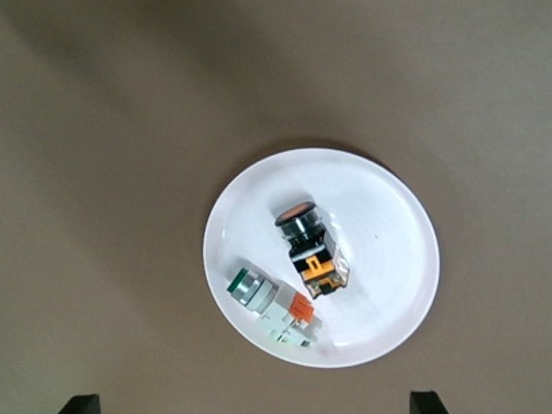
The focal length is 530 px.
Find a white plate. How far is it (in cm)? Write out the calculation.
Position in the image: (382, 229)
Edges: (204, 258), (439, 258)
Apparent size = 439 − 204 = 235 px
Physical size ≈ 18.2 cm
Depth = focal length × physical size / apparent size = 530 × 18.2 / 235 = 41.0 cm
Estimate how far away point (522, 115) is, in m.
0.363
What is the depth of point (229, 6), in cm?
37.7
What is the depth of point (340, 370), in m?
0.450
